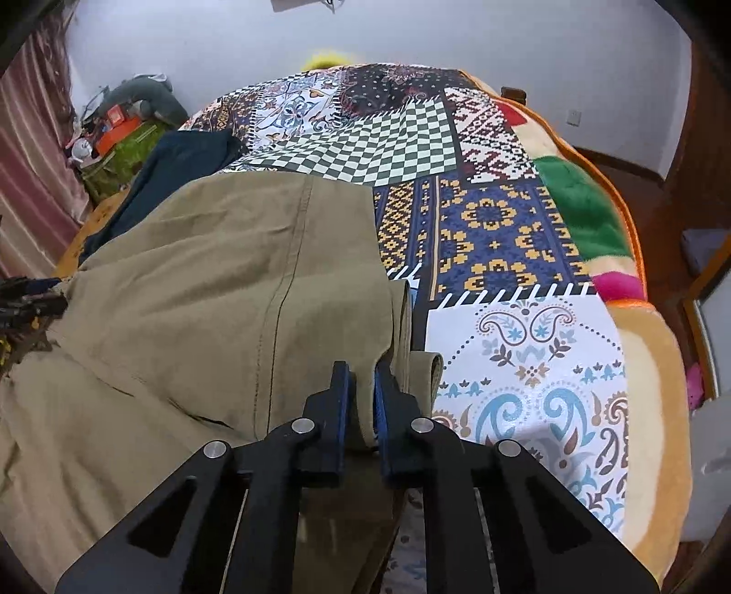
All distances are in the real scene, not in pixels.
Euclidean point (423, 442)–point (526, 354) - 7.1 cm
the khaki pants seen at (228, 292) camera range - 15.3 cm
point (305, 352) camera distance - 12.4 cm
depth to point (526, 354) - 10.9 cm
